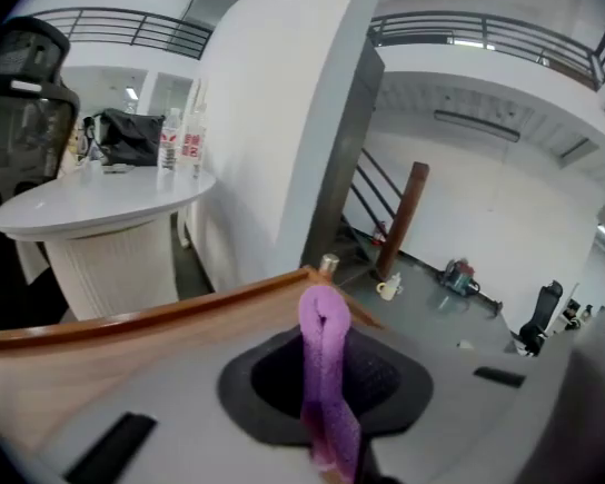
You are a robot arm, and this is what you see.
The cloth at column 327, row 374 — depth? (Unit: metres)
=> Approx. 0.082 metres.
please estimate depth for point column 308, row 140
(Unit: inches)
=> Approx. 13.6 inches.
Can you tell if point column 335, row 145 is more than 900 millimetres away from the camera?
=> Nope.
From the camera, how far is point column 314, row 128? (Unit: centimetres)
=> Approx. 33.6 centimetres.
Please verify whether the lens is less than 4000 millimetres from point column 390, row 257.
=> Yep.
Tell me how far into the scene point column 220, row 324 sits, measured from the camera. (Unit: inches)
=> Approx. 6.7 inches.
